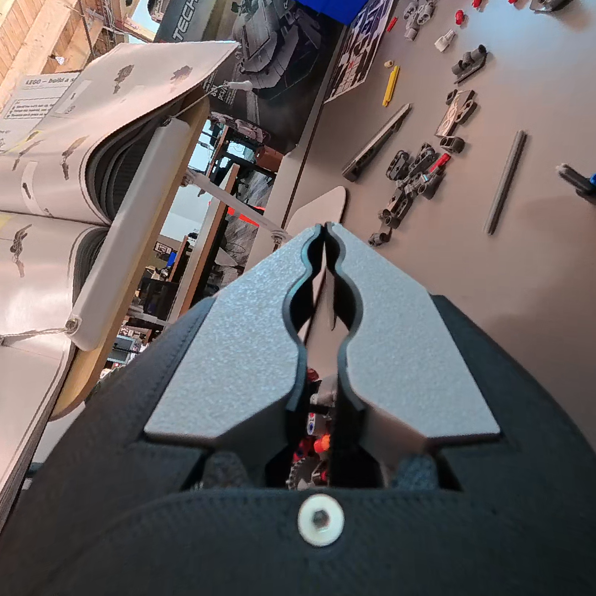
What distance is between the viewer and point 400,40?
1.165 ft

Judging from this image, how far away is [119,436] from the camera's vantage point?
0.224 feet

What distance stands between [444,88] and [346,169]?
11.1 cm

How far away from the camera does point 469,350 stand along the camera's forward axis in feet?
0.257

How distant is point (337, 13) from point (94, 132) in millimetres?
466

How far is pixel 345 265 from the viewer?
0.106 meters

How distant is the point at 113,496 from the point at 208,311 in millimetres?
42

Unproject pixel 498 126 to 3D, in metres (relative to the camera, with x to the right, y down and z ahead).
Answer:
(0.114, -0.098, 0.191)

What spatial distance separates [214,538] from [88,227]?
0.318 metres

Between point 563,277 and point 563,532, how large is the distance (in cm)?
11.5

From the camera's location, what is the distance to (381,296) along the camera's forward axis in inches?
3.72

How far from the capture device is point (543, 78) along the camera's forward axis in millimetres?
170

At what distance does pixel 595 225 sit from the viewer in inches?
5.11

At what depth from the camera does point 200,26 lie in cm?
54.8

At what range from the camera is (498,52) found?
0.685ft

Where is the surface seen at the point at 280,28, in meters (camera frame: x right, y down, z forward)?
(-0.027, -0.456, 0.581)

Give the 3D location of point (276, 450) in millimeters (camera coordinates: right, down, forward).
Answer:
(-4, 30, 79)
